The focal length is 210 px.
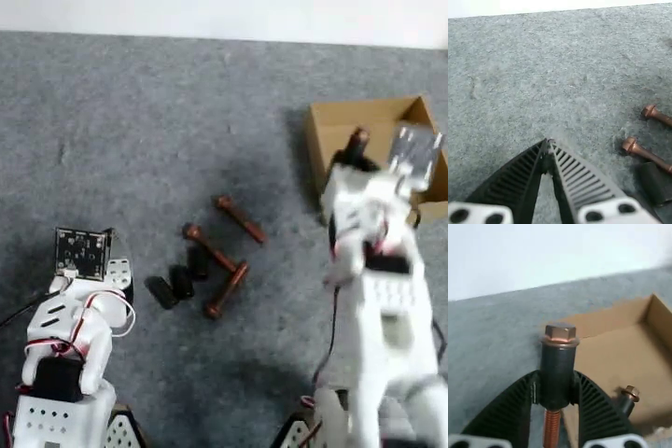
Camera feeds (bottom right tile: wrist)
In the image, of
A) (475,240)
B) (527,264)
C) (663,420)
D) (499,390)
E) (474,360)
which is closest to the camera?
(663,420)

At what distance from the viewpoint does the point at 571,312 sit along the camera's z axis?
34.7 cm

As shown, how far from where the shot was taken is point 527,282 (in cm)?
39.9

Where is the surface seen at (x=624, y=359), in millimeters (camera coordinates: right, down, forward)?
(84, 30, 269)

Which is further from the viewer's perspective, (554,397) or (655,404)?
(655,404)

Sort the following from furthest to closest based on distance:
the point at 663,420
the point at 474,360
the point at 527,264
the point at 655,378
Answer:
the point at 527,264
the point at 474,360
the point at 655,378
the point at 663,420

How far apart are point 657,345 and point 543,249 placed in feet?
0.784

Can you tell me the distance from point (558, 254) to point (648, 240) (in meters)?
0.157

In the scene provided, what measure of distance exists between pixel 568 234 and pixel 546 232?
3.6 centimetres

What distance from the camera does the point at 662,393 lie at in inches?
9.16

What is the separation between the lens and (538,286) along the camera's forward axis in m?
0.408

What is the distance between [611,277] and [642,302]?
0.438ft

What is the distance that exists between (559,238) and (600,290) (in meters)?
0.110

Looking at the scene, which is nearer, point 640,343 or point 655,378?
point 655,378

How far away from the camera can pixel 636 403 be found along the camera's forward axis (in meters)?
0.230

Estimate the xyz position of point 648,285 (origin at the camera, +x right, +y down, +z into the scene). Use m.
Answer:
(0.154, -0.088, 0.365)

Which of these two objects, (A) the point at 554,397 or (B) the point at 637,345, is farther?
(B) the point at 637,345

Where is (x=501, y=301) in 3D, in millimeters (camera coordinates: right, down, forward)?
(-109, -64, 394)

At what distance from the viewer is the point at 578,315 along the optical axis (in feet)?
0.870

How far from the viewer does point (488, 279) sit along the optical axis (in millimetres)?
389

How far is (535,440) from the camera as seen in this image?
22.3 centimetres

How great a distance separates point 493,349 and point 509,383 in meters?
0.069

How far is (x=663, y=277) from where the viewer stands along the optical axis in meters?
0.376
